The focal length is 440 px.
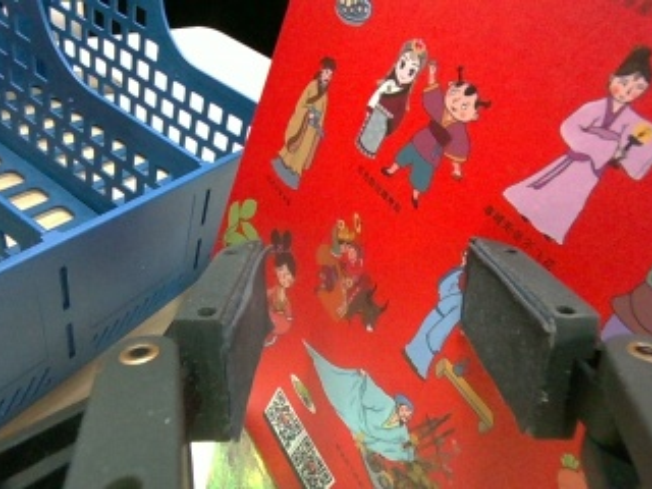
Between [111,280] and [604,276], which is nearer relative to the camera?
[604,276]

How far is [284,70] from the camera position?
17.2cm

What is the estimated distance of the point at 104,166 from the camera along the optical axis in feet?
1.07

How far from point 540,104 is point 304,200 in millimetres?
88

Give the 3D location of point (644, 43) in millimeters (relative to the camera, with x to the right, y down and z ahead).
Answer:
(67, -42, 92)

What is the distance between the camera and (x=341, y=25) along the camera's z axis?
15.0cm

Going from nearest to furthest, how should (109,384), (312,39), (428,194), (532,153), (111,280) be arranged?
(109,384), (532,153), (428,194), (312,39), (111,280)

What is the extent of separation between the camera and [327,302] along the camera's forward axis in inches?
6.39

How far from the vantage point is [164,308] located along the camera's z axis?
0.26 meters

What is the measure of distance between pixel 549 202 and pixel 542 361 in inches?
2.00

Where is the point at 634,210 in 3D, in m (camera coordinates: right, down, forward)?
(0.066, -0.007, 0.094)

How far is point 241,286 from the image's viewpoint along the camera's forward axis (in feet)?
0.28

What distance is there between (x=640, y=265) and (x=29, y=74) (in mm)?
306

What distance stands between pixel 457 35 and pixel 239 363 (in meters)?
0.10

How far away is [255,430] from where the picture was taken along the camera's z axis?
19.9cm

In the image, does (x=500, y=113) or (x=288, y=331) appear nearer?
(x=500, y=113)

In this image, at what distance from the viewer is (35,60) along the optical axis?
0.25m

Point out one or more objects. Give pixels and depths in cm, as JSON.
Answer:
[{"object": "QR code", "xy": [298, 439], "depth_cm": 17.9}]
